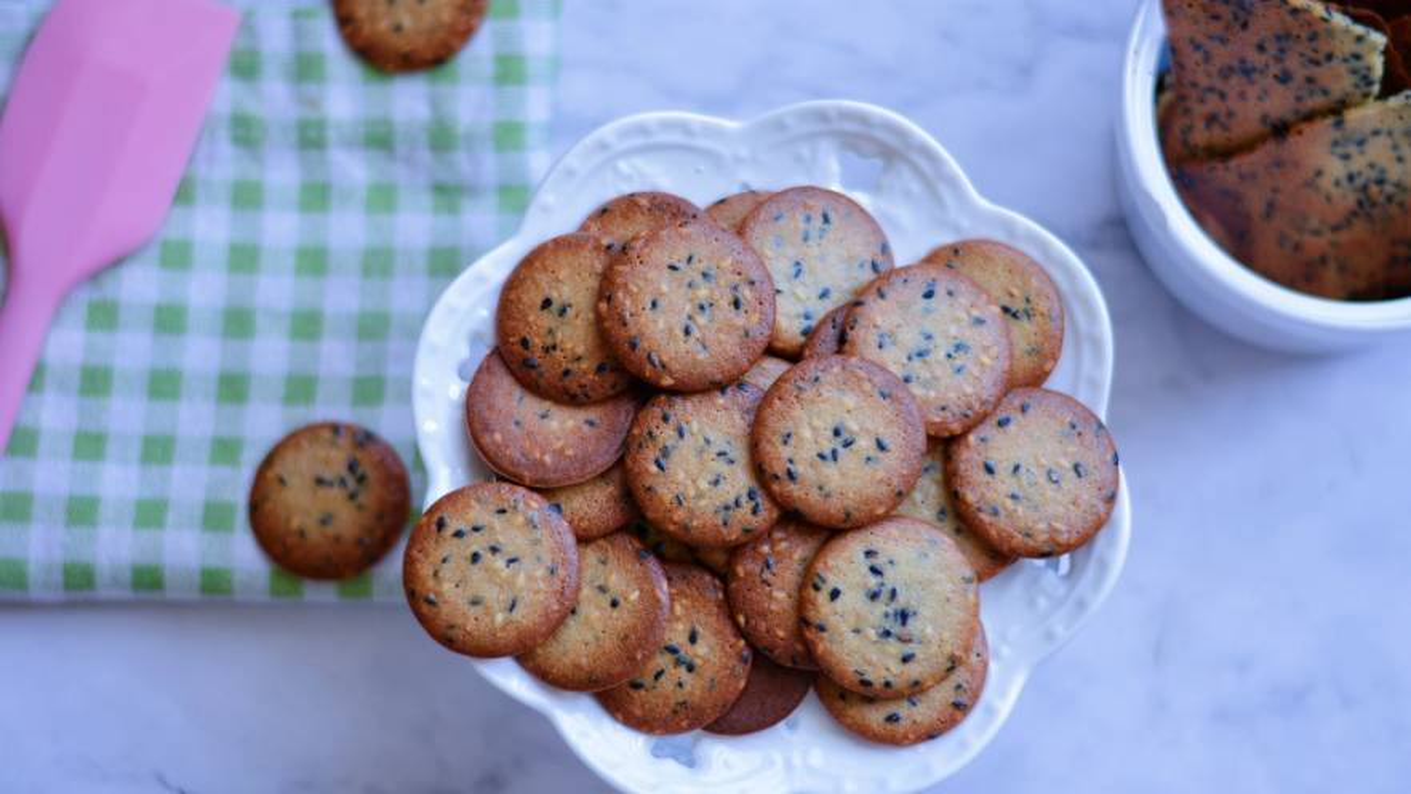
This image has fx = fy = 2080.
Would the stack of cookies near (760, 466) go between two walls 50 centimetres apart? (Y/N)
Y
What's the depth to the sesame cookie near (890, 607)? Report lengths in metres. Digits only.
0.582
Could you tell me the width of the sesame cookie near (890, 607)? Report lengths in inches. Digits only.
2.0
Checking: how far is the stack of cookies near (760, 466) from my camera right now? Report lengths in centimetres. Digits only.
57.7
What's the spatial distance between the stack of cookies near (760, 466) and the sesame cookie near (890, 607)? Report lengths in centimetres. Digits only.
5.4
